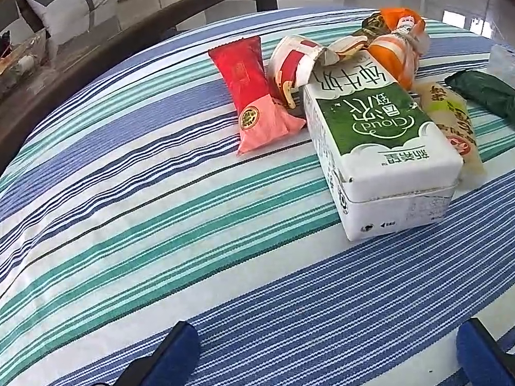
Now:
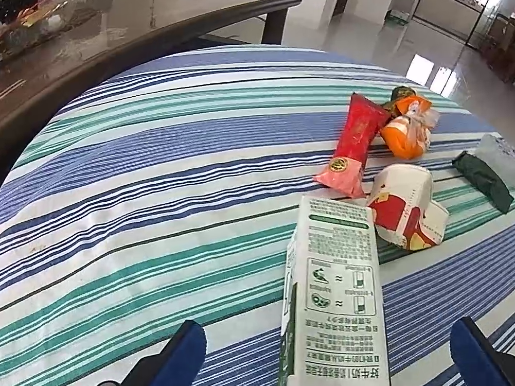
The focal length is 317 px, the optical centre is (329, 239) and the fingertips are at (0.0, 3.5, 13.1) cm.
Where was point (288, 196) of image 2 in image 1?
[202, 165]
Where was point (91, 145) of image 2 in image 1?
[39, 165]
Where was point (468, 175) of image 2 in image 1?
[473, 94]
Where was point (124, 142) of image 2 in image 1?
[63, 153]
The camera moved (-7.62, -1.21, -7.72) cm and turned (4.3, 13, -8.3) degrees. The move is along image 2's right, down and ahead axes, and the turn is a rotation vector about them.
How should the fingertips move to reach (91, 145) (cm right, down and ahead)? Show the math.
Same point in image 1: (39, 165)
Lens distortion: too large to triangulate
Estimated depth ~ 20.7 cm
Right of the camera ~ -20.5 cm
Down from the camera ~ -8.1 cm
Offset = (right, down, depth) - fingertips = (-20.5, -8.1, 20.7) - (0.0, 3.5, 13.1) = (-20.5, -11.6, 7.6) cm
Between the fingers? no
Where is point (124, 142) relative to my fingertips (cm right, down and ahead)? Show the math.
Same point in image 1: (63, 153)
Lens distortion: too large to triangulate
Estimated depth ~ 21.9 cm
Right of the camera ~ -17.4 cm
Down from the camera ~ -8.3 cm
Offset = (right, down, depth) - fingertips = (-17.4, -8.3, 21.9) - (0.0, 3.5, 13.1) = (-17.4, -11.8, 8.8) cm
Between the fingers? no
